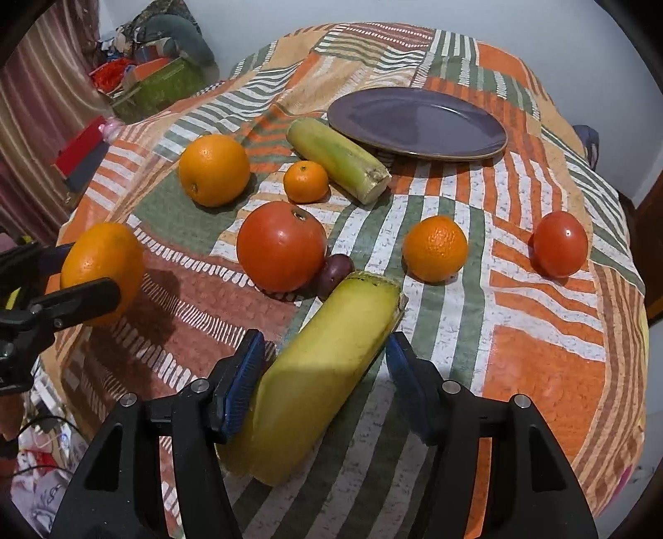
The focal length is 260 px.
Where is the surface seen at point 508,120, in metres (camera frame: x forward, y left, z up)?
(0.244, -0.264, 0.221)

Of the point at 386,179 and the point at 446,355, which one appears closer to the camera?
the point at 446,355

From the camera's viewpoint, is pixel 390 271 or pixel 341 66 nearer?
pixel 390 271

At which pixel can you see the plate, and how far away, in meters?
(419, 120), 0.224 meters

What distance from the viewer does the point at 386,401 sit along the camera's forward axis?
10.6 cm

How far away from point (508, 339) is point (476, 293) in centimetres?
3.2

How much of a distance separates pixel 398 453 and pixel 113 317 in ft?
0.52

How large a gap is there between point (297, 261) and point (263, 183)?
0.12 meters

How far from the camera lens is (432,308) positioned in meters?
0.12

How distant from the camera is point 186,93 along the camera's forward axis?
104.9cm

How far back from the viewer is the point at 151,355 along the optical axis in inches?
5.17

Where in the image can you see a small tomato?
(560, 244)

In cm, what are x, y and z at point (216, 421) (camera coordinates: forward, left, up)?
(6.3, 3.2, -4.4)

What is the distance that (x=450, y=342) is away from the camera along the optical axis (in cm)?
11.4

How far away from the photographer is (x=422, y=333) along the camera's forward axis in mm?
121

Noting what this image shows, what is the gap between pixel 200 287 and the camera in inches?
6.26

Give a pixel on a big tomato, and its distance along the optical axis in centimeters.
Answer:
(281,248), 12.1 centimeters

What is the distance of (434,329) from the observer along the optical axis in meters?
0.12

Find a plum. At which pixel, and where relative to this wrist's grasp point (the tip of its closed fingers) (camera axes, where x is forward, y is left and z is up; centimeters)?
(335, 272), offset (0.7, -0.5, 3.8)

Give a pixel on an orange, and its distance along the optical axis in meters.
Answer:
(214,170), 0.177 meters

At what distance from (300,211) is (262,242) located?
0.03 m

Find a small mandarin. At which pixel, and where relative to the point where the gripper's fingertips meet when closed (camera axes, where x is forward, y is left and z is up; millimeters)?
(306,181), offset (46, 14, 103)
